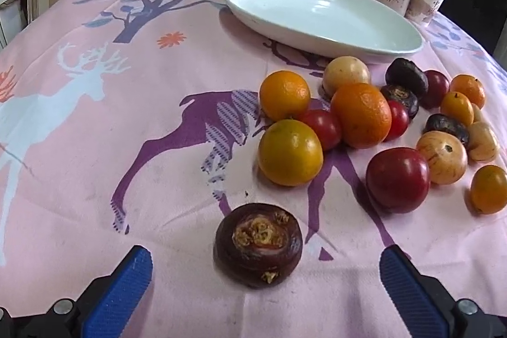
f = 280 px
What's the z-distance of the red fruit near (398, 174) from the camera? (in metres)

Its depth is about 0.144 m.

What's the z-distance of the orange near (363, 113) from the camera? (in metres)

Its depth is about 0.169 m.

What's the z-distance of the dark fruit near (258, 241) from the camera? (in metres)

Its depth is about 0.123 m.

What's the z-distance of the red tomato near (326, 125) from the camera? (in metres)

Its depth is about 0.173 m.

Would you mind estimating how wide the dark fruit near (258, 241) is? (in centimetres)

Probably around 4.0 cm.

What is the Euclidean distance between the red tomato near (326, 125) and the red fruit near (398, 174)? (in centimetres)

Looks like 5.6 cm.

